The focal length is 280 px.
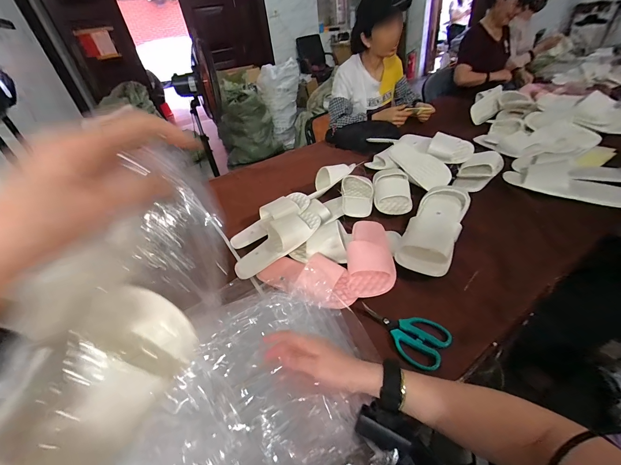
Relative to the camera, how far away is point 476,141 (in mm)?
1073

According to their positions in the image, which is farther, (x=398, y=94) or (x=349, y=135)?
(x=398, y=94)

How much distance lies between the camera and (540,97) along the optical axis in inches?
47.88

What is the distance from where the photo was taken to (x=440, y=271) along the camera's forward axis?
21.67 inches

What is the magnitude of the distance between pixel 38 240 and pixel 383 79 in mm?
1489

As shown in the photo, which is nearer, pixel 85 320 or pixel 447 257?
pixel 85 320

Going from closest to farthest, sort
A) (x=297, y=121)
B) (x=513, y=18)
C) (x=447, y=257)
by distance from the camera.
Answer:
(x=447, y=257) → (x=513, y=18) → (x=297, y=121)

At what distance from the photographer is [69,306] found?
205mm

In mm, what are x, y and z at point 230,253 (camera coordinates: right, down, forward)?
(-203, 54, 707)

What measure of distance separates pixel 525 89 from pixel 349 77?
1.47 m

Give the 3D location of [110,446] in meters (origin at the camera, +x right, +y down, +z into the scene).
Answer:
(-0.149, 0.160, 0.208)

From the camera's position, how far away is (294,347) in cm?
41.3

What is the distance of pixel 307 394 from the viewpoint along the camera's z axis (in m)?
0.39

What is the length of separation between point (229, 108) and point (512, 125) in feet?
7.03

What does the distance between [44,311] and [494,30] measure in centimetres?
259.4

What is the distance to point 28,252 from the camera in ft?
0.49

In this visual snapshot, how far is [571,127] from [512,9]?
4.083 ft

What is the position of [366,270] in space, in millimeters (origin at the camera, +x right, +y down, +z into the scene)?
(115, 77, 571)

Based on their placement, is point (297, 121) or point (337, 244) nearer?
point (337, 244)

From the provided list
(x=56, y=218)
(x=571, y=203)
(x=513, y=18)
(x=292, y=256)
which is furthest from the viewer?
(x=513, y=18)

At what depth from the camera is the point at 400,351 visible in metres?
0.46

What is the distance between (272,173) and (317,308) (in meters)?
0.58

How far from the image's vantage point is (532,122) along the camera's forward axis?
1076mm
